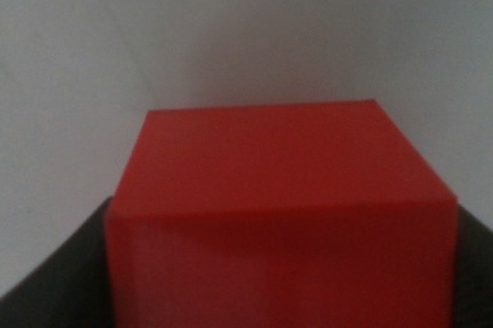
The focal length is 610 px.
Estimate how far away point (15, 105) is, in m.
0.140
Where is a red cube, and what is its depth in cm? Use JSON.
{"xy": [283, 210], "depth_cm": 9.1}
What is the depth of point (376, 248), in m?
0.094
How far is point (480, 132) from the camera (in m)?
0.156
